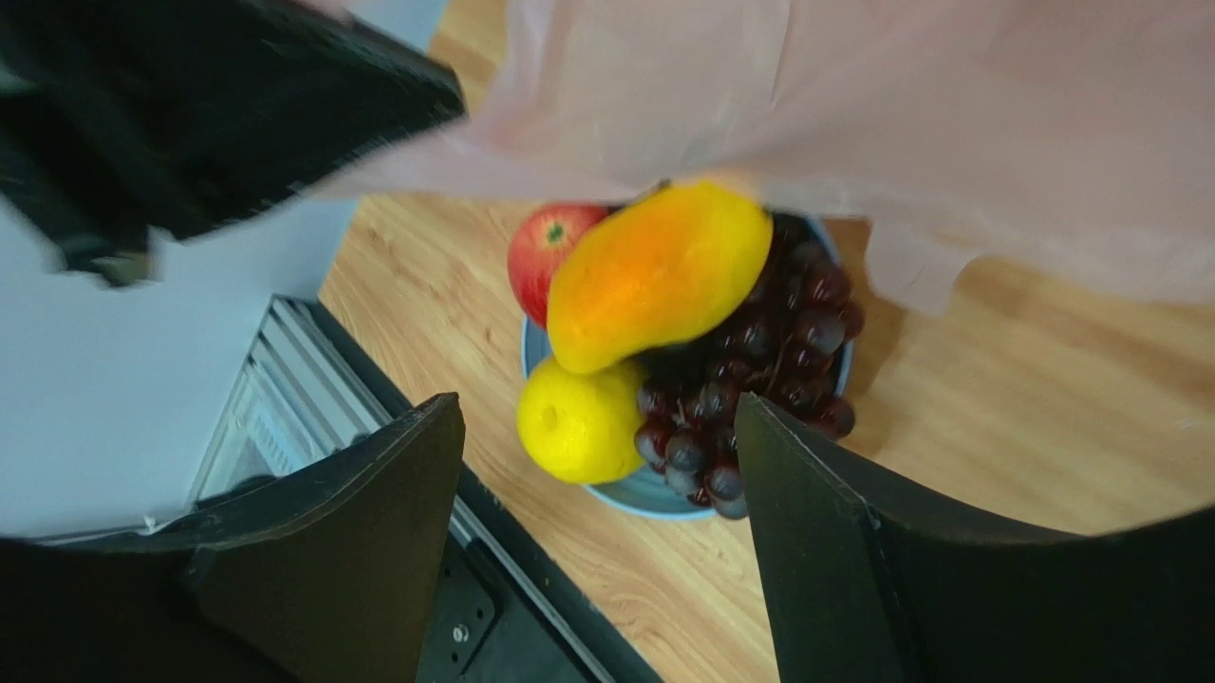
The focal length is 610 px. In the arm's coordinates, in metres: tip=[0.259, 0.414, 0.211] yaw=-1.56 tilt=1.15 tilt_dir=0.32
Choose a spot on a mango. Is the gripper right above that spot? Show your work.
Mango: at (656, 275)
Where the gripper would land: (821, 425)
Gap right in the picture ≈ -0.031 m
Gap up in the picture ≈ 0.058 m
Picture right, in the arm's axes = (cos(yaw), sin(yaw)) = (cos(-1.56), sin(-1.56)) = (0.011, -1.000)
Picture up, in the arm's axes = (-sin(yaw), cos(yaw)) = (1.000, 0.011)
Move = gap right × picture right + gap up × picture up = -0.031 × (0.011, -1.000) + 0.058 × (1.000, 0.011) = (0.058, 0.032) m
Target = tip + move = (0.259, 0.414) + (0.058, 0.032) = (0.317, 0.446) m
Length of the move = √(0.058² + 0.032²) = 0.066 m
Lined up (within 0.02 m)? 0.066 ≥ 0.02, so no
